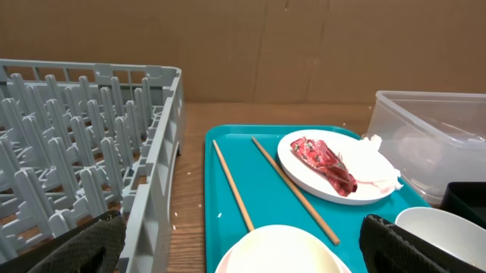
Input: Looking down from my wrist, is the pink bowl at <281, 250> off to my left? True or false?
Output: False.
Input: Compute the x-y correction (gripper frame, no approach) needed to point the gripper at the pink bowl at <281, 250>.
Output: 3.5 cm right / 12.2 cm down.
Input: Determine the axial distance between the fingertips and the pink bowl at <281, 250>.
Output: Around 8.7 cm.
